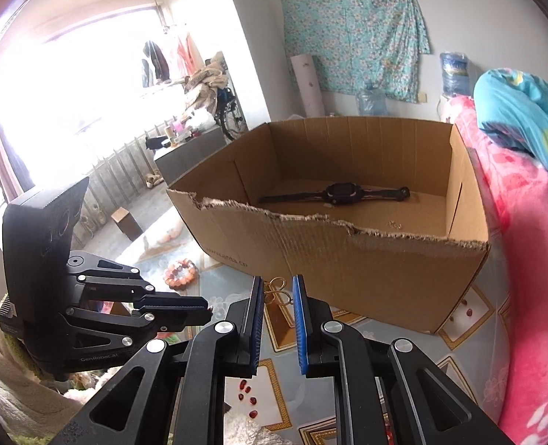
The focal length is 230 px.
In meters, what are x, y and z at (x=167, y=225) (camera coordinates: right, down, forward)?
(-0.210, 0.005, 0.411)

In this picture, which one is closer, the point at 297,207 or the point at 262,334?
the point at 262,334

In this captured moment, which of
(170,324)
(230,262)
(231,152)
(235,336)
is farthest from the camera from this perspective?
(231,152)

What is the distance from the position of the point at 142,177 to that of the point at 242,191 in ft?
7.96

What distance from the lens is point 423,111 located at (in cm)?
156.4

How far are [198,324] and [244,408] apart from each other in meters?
0.09

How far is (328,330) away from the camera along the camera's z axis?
0.08 metres

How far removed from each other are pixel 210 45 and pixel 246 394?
2.84m

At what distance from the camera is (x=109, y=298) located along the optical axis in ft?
0.46

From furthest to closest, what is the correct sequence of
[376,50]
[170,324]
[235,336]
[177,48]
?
[177,48] > [376,50] > [170,324] > [235,336]

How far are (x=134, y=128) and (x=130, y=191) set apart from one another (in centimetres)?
72.3

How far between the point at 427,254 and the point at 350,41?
218.6 centimetres

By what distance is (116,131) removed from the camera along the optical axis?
6.160ft

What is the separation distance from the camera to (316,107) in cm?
191.2

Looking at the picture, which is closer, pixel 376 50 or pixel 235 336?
pixel 235 336

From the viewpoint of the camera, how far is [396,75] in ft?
4.81

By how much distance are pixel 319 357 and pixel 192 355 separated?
0.04 meters

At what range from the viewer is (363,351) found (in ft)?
0.21

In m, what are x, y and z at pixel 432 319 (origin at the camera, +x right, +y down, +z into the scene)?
(0.123, 0.075, 0.132)

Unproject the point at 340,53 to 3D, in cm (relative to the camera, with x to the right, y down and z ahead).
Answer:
(58.3, -154.5, 157.4)

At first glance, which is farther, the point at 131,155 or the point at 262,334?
the point at 131,155

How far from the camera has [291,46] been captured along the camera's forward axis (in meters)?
1.72

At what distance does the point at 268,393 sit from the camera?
0.15 meters
